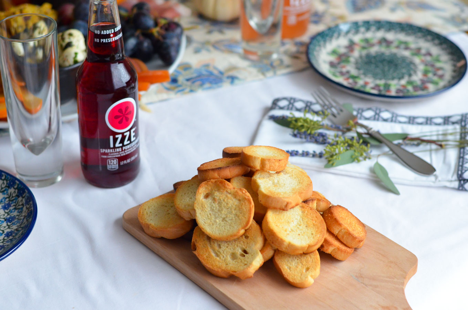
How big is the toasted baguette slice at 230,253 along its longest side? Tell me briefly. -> 5.6 cm end to end.
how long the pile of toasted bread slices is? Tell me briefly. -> I'd guess 19.2 cm.
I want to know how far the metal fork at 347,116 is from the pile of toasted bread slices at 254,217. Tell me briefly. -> Close to 22.8 cm.
